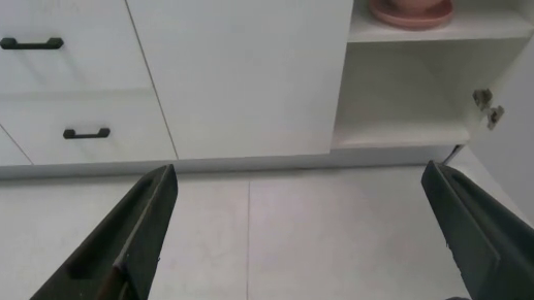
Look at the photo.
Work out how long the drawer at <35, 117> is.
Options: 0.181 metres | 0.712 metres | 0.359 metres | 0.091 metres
0.359 metres
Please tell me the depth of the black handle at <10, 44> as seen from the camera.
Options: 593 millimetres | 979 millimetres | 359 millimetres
593 millimetres
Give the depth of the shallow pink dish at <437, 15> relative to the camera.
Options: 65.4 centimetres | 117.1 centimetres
65.4 centimetres
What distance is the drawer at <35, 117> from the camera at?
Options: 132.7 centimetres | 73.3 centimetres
73.3 centimetres
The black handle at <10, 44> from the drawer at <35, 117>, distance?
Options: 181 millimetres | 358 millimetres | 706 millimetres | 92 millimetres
181 millimetres
